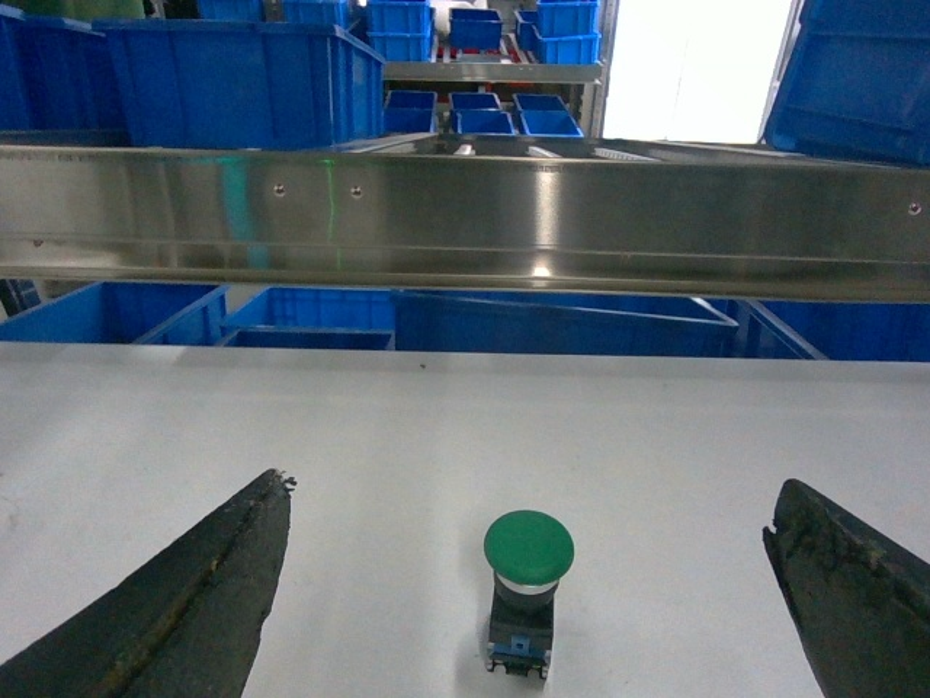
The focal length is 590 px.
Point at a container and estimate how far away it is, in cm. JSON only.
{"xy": [282, 86], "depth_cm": 85.9}
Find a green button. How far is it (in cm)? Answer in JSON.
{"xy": [528, 546], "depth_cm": 24.3}
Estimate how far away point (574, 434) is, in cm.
43.3
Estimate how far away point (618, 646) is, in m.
0.285
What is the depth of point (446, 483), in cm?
38.4
